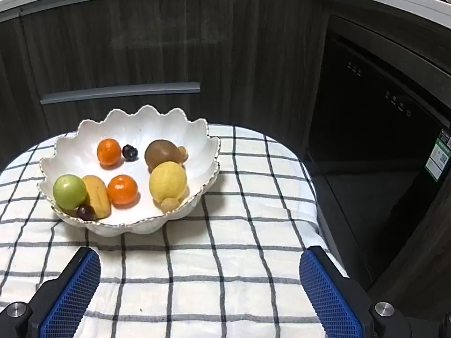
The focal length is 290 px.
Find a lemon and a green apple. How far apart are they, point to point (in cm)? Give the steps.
Lemon: pixel (167, 182), depth ≈ 39.6 cm
Green apple: pixel (68, 191), depth ≈ 35.8 cm
Gap across the image ≈ 13.1 cm
Depth gap = 39.6 - 35.8 = 3.8 cm
Distance = √(gap across the image² + depth gap²) = √(13.1² + 3.8²) = 13.6 cm
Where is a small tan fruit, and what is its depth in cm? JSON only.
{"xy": [97, 197], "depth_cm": 39.9}
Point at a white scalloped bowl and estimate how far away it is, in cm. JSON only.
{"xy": [74, 155], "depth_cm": 48.0}
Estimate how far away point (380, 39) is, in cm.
50.6
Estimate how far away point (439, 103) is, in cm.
36.6
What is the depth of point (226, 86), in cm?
94.0
